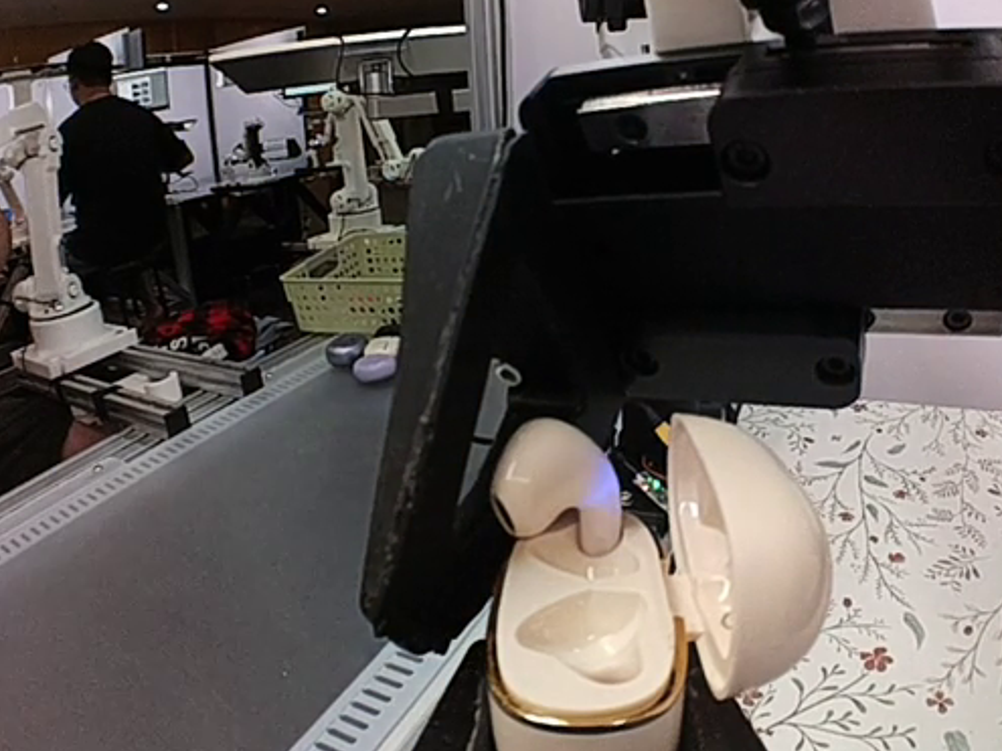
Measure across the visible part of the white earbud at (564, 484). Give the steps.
True size ≈ 1.8 cm
Opposite edges: (496, 468), (618, 498)
Size in pixels = √((618 − 496)² + (498 − 468)²) = 126 px
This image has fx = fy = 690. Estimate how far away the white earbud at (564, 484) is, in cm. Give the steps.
Distance from the camera = focal length × true size ÷ size in pixels = 690 × 1.8 ÷ 126 = 9.9 cm
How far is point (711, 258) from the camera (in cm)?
12.6
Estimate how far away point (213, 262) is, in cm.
351.7
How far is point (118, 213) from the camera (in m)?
2.248
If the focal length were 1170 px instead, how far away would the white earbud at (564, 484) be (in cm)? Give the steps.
Distance from the camera = focal length × true size ÷ size in pixels = 1170 × 1.8 ÷ 126 = 16.7 cm
